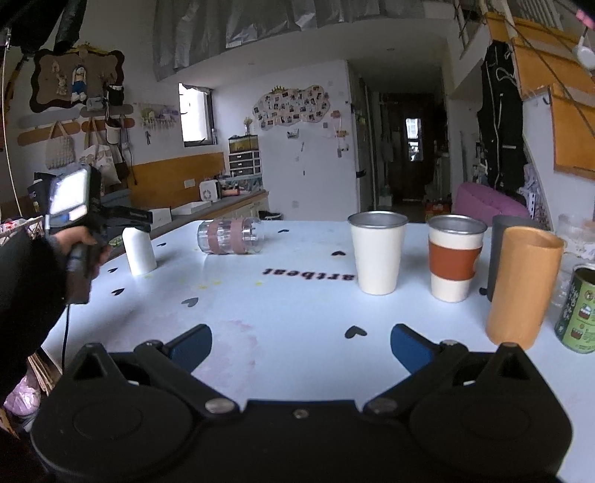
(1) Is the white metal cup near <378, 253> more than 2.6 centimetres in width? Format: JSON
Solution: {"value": true}
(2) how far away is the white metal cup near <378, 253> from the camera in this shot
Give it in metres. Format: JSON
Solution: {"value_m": 0.345}
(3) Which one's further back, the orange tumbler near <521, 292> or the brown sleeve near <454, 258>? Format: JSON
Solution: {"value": "brown sleeve"}
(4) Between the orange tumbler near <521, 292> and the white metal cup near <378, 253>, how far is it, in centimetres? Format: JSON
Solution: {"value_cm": 18.6}
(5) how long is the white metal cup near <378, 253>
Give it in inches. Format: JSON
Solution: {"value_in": 4.7}
